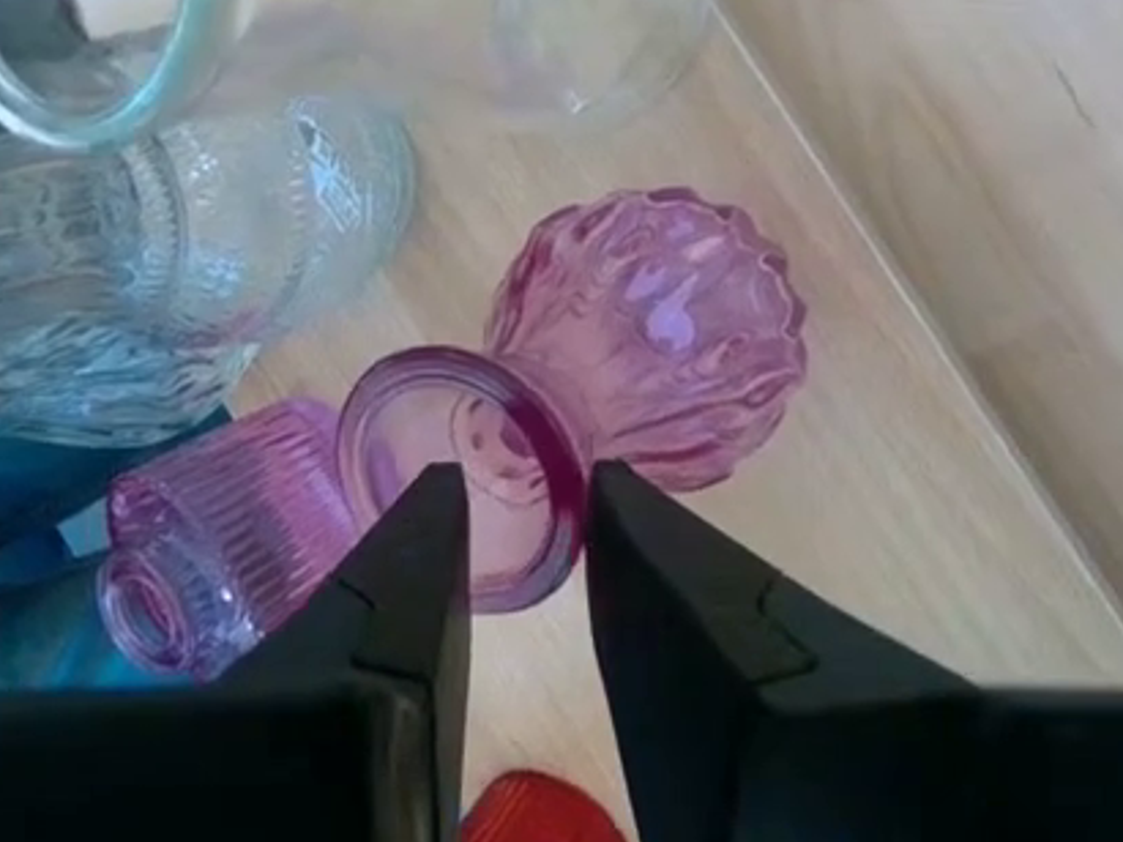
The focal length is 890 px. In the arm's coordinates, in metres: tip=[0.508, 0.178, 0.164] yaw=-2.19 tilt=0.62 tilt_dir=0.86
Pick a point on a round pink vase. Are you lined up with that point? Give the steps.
Round pink vase: pixel (654, 334)
Going straight down, the gripper lands at: (533, 496)
Offset right in the picture ≈ 0.002 m
Offset up in the picture ≈ 0.013 m
Picture right, in the arm's axes = (cos(yaw), sin(yaw)) = (cos(-2.19), sin(-2.19)) = (-0.580, -0.814)
Picture up, in the arm's axes = (-sin(yaw), cos(yaw)) = (0.814, -0.580)
Move = offset right × picture right + offset up × picture up = 0.002 × (-0.580, -0.814) + 0.013 × (0.814, -0.580) = (0.009, -0.009) m
New position = tip + move = (0.508, 0.178) + (0.009, -0.009) = (0.517, 0.169) m
Distance to move = √(0.009² + (-0.009)²) = 0.013 m
Lined up (within 0.02 m)? 0.013 < 0.02, so yes
